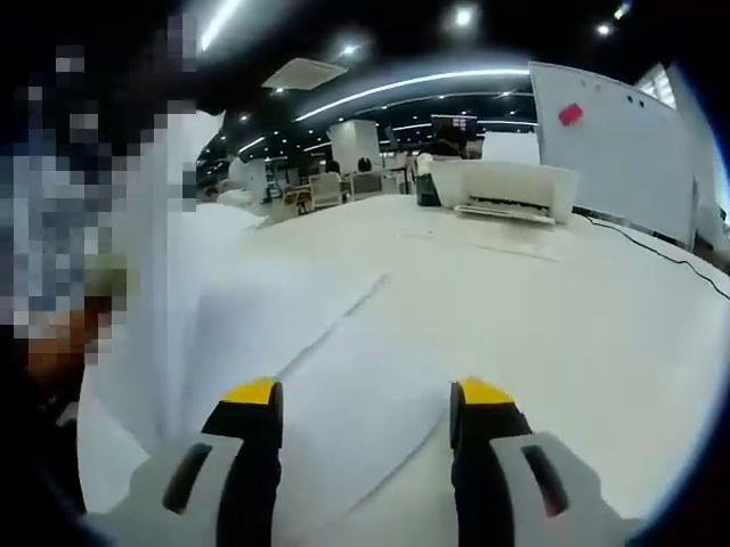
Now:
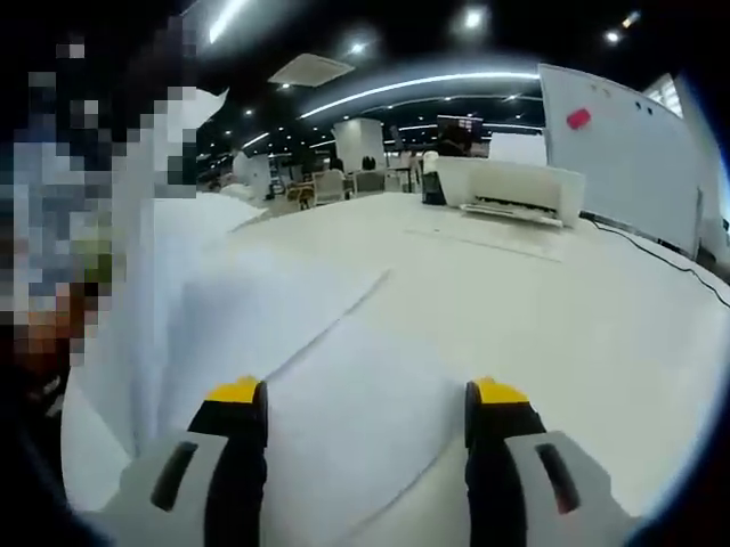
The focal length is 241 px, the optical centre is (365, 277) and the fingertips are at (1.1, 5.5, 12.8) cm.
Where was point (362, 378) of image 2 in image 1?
[362, 377]
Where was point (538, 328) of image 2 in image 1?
[528, 328]
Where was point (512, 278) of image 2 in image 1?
[504, 279]
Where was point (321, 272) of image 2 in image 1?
[322, 279]
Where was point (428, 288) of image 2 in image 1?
[422, 292]
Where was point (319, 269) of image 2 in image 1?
[321, 276]
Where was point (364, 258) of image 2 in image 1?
[362, 263]
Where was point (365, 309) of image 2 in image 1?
[364, 311]
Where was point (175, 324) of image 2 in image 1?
[190, 333]
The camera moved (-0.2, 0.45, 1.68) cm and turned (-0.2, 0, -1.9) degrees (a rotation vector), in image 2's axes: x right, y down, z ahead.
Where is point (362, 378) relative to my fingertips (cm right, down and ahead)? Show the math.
Match in image 1: (362, 377)
Lens distortion: small
Without the rotation = (362, 377) rotated by (0.2, 0, 1.9) degrees = (359, 376)
Disparity in x = 359 − 362 = -3 px, too small to triangulate
Depth ≈ 13.5 cm
Right of the camera ≈ -0.2 cm
Down from the camera ≈ 6.0 cm
Offset = (right, down, depth) − fingertips = (-0.2, 6.0, 13.5) − (1.1, 5.5, 12.8) = (-1.3, 0.5, 0.7) cm
Between the fingers? maybe
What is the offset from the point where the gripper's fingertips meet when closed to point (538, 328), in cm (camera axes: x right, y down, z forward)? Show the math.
Match in image 1: (528, 328)
Lens distortion: too large to triangulate
Depth ≈ 15.2 cm
Right of the camera ≈ 13.7 cm
Down from the camera ≈ 4.1 cm
Offset = (right, down, depth) − fingertips = (13.7, 4.1, 15.2) − (1.1, 5.5, 12.8) = (12.6, -1.4, 2.4) cm
Between the fingers? no
